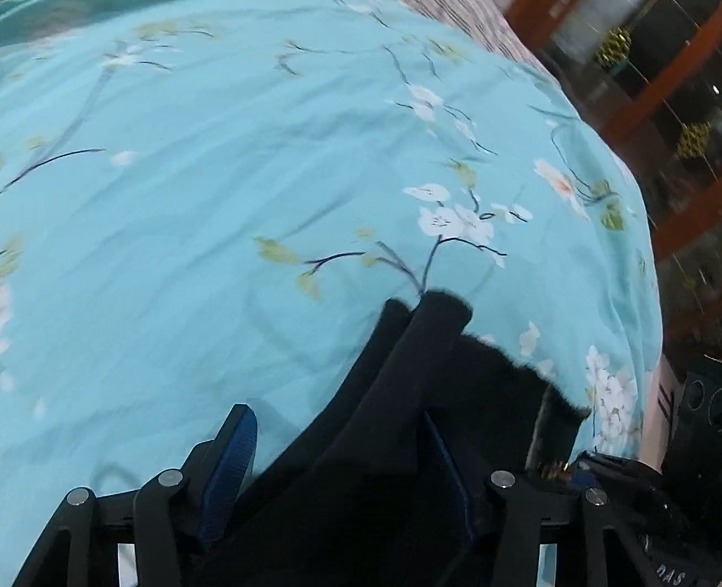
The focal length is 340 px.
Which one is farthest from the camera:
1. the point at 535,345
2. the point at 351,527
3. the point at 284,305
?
the point at 535,345

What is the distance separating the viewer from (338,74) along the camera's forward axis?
0.202m

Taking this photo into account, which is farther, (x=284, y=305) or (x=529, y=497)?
(x=284, y=305)

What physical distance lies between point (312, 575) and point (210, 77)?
0.843 ft

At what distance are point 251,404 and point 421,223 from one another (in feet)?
0.392

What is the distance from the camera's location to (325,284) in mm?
141

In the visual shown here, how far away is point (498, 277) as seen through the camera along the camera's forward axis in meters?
0.173

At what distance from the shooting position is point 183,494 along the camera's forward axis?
62mm

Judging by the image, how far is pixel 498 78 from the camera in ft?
0.998

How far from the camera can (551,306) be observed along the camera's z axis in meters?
0.179

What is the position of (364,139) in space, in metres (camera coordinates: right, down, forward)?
(0.003, -0.090, 0.184)

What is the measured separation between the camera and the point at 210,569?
0.074m

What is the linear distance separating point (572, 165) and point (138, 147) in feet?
1.155

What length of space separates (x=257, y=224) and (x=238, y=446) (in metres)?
0.093

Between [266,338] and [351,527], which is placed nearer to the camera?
[351,527]

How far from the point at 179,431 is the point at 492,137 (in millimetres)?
284

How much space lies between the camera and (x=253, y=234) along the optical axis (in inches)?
5.48

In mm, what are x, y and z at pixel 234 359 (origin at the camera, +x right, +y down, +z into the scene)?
(-47, 24, 118)

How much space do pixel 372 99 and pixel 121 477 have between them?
0.248 metres

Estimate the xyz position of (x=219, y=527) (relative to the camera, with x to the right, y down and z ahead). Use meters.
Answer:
(-0.035, 0.059, 0.065)

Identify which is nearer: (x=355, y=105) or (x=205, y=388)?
(x=205, y=388)

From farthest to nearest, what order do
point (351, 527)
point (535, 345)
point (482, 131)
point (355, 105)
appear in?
point (482, 131)
point (355, 105)
point (535, 345)
point (351, 527)

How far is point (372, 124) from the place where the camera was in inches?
7.56
